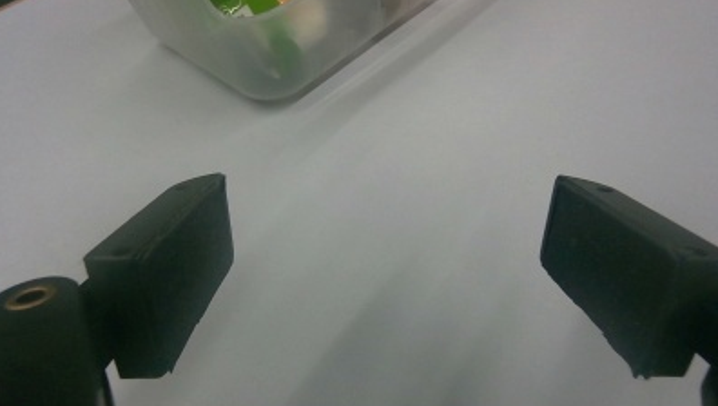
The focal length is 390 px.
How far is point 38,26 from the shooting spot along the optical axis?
291 mm

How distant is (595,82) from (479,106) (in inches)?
2.41

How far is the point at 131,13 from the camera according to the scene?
28.9 cm

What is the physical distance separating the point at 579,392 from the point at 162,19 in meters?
0.249

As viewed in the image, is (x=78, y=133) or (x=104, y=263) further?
(x=78, y=133)

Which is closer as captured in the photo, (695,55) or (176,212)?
(176,212)

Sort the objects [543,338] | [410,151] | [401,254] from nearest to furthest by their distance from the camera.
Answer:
[543,338] < [401,254] < [410,151]

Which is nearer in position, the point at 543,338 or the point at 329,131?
the point at 543,338

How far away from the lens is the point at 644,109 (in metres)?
0.182

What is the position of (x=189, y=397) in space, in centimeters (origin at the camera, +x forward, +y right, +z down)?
(12.4, -5.4, 6.2)

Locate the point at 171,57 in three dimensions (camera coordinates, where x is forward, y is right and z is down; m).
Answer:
(0.247, -0.117, -0.091)

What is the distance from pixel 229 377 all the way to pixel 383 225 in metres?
0.077

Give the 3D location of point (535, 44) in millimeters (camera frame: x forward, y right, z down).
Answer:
(220, 99, -89)

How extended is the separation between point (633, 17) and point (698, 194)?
0.434ft

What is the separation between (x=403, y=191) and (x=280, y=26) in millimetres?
91

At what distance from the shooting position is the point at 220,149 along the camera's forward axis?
193 mm

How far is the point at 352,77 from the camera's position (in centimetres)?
21.7

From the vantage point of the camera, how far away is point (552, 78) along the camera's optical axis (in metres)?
0.201

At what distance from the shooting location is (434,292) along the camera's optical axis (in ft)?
0.453

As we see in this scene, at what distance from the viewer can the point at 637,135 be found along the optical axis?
0.173 meters

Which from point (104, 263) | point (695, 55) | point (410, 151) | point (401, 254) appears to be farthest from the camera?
point (695, 55)

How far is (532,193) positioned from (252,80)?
0.137m

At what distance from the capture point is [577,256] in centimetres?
8.7
